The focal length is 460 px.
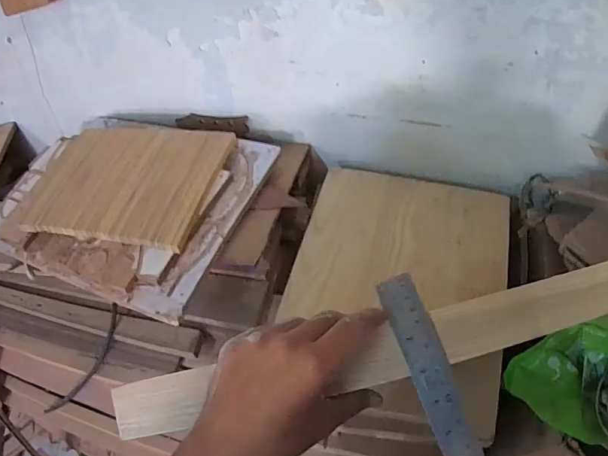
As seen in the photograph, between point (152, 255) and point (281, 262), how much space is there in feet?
0.768

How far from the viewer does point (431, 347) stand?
0.323m

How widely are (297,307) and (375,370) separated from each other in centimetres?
40.8

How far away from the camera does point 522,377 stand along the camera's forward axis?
0.605 meters

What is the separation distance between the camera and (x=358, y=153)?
926 mm

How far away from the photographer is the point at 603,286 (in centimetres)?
32.2

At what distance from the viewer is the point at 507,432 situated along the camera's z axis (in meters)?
0.696

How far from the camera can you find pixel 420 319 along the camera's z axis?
0.330 m

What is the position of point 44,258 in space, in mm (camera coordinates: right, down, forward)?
(-464, 40, 726)

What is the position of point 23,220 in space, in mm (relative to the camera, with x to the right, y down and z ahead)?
(-543, -30, 773)

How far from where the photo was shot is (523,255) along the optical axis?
804mm

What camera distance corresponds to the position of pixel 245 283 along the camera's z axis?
78.9 cm

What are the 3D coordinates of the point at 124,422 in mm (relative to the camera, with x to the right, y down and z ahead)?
(-145, 146, 319)

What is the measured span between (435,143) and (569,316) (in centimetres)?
59.4

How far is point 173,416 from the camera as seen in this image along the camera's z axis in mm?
324

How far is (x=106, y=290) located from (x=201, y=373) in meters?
0.407

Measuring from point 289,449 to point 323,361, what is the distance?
64mm
